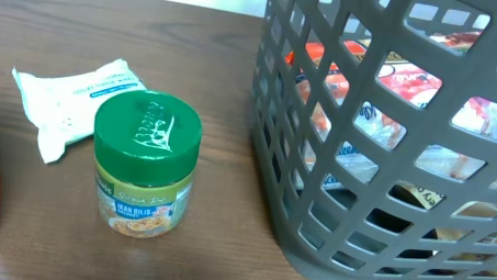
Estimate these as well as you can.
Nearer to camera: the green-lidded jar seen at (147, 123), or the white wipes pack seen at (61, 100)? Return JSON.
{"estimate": "green-lidded jar"}

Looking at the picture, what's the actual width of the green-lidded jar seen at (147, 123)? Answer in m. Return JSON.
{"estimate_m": 0.061}

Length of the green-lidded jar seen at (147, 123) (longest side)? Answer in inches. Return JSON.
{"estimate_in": 3.9}

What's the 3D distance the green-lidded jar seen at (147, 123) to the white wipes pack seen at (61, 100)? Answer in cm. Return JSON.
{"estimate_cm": 11.3}

